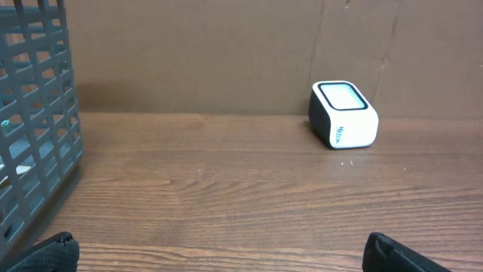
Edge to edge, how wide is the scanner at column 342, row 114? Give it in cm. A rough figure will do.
12 centimetres

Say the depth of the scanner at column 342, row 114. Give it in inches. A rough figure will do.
18 inches

